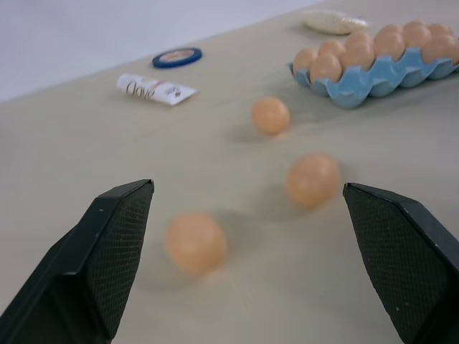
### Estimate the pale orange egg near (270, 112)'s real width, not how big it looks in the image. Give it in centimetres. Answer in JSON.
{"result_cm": 4.4}

